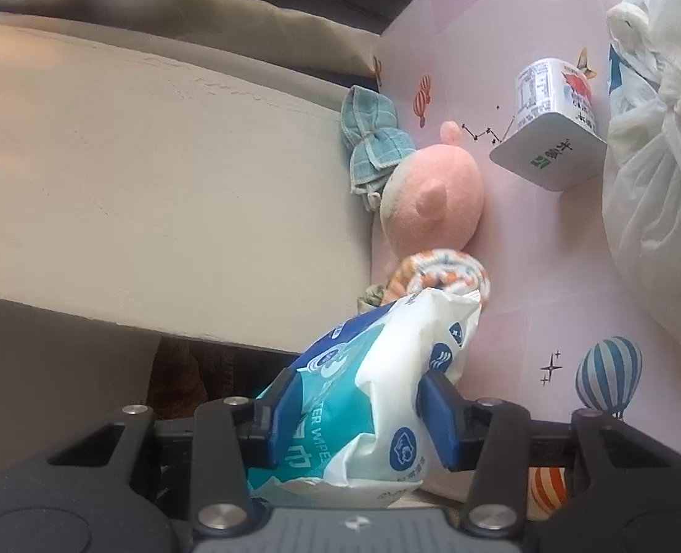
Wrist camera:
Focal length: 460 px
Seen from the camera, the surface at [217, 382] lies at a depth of 79.2 centimeters.
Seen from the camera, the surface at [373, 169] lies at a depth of 46.1 centimeters.
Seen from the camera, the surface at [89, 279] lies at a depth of 37.8 centimeters.
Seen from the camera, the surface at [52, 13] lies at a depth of 41.8 centimeters.
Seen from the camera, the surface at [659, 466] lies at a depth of 6.2 centimeters.
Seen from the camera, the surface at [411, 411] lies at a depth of 12.8 centimeters.
